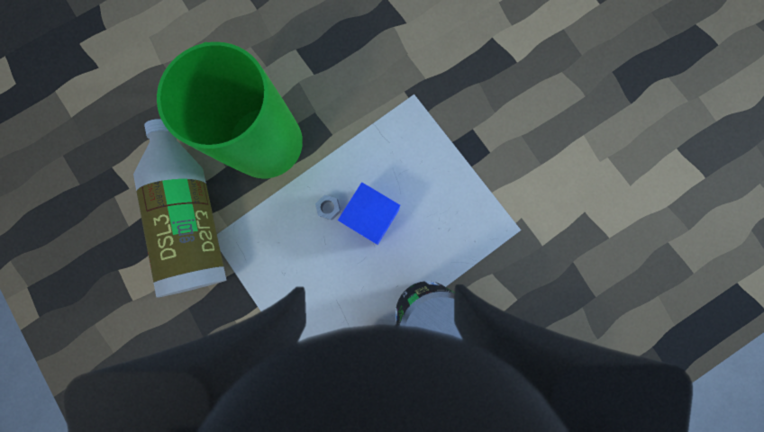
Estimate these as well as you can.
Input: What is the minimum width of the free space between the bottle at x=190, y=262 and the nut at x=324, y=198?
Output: 5 inches.
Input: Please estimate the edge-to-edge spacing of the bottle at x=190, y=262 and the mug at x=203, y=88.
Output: 1 inch.
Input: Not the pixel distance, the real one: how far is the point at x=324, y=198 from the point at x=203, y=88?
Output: 6 inches.
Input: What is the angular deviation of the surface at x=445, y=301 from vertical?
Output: 88°.
